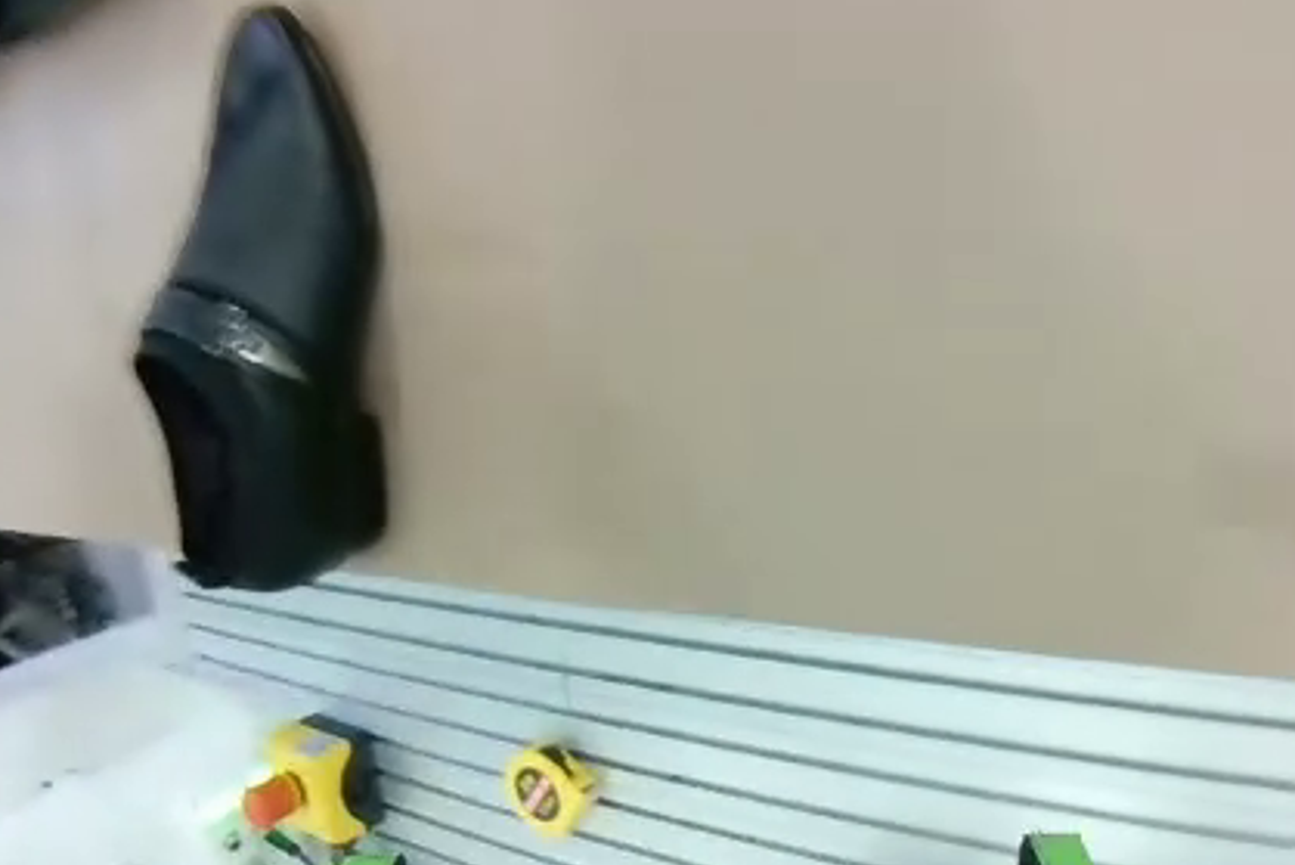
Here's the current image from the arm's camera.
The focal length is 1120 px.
Operator: Stretching a string straight from the camera to each, which of the shoe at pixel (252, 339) or the yellow tape measure needs less string?
Robot: the shoe
Operator: If I exchange the positions of the shoe and the yellow tape measure, which way does the yellow tape measure travel in this photo, right or left?
Robot: left
Operator: With only rightward moves allowed in the camera's view, which of the shoe or the yellow tape measure should be moved to close the gap between them?
Robot: the shoe
